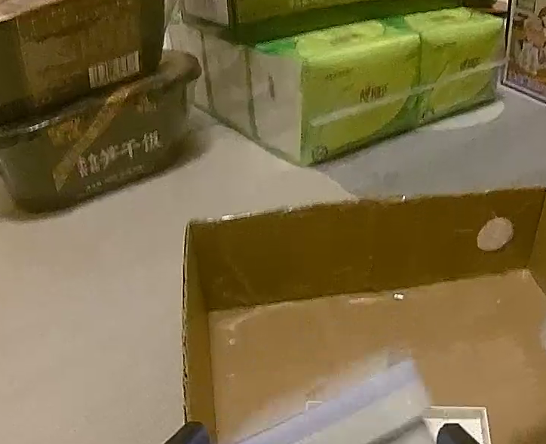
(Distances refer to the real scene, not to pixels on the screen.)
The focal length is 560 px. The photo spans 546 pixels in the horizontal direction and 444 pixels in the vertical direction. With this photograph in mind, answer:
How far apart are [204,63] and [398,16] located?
194 millimetres

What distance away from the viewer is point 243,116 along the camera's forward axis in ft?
1.70

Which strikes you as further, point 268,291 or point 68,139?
point 68,139

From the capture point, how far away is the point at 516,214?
31.9cm

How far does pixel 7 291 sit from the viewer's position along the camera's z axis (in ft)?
1.21

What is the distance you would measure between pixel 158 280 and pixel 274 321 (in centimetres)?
9.1

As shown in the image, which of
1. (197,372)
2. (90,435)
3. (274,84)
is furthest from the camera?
(274,84)

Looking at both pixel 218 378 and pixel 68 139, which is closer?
pixel 218 378

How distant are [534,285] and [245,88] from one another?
297 millimetres

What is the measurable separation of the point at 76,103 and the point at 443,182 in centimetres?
30.0

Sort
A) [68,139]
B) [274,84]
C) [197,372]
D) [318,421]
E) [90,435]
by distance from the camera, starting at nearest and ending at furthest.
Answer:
[318,421]
[197,372]
[90,435]
[68,139]
[274,84]

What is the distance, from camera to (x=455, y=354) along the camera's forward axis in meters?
0.29

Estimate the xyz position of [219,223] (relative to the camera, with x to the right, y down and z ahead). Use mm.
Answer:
(-28, 0, 296)

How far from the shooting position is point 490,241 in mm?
326

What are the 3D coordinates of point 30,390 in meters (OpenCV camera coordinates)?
(-0.141, 0.091, 0.291)

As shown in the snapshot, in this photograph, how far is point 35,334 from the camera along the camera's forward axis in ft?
1.08

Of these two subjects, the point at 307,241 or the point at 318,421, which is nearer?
the point at 318,421

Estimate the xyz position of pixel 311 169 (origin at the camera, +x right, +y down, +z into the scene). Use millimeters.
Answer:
(31, -44, 471)

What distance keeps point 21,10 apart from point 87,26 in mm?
55

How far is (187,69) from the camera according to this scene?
0.47m

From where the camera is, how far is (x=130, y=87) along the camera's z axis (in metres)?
0.44

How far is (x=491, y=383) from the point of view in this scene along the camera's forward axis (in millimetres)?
270
